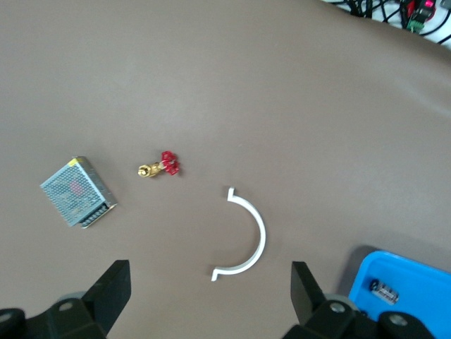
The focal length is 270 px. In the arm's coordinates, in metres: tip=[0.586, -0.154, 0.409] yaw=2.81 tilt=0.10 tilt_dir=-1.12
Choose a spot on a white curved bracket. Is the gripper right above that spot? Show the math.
White curved bracket: at (226, 271)
Spot straight below the gripper: (236, 199)
Gap right in the picture ≈ -0.023 m
Gap up in the picture ≈ -0.151 m
Picture right, in the arm's axes = (cos(yaw), sin(yaw)) = (cos(2.81), sin(2.81)) = (-0.946, 0.326)
Picture up, in the arm's axes = (-sin(yaw), cos(yaw)) = (-0.326, -0.946)
Move = gap right · picture right + gap up · picture up = -0.023 · (-0.946, 0.326) + (-0.151) · (-0.326, -0.946) = (0.071, 0.135) m
Goal = tip + move = (0.586, -0.154) + (0.071, 0.135) = (0.657, -0.019) m
Distance to move = √(0.071² + 0.135²) = 0.153 m
Lined up (within 0.02 m)? 0.153 ≥ 0.02, so no
